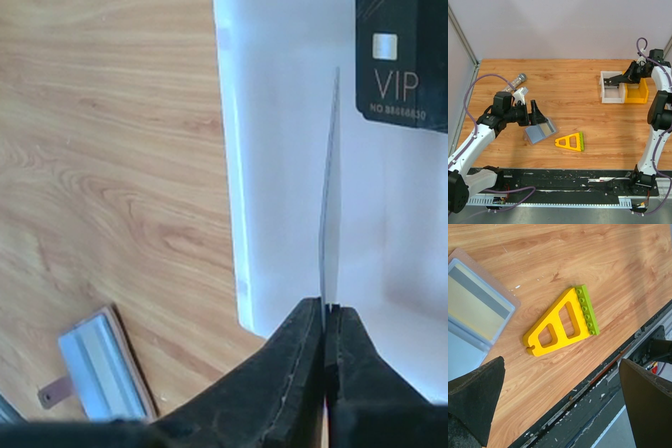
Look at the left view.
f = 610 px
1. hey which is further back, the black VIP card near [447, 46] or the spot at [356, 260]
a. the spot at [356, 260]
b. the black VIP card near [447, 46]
a.
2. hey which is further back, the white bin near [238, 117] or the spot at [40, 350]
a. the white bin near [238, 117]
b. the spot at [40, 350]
b.
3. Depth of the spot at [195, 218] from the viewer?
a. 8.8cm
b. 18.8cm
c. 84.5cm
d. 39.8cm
d.
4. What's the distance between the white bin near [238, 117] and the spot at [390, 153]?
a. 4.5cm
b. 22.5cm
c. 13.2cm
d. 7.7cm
d.
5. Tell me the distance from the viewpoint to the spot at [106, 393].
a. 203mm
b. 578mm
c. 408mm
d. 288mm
b.
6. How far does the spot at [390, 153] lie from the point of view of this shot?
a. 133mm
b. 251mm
b.
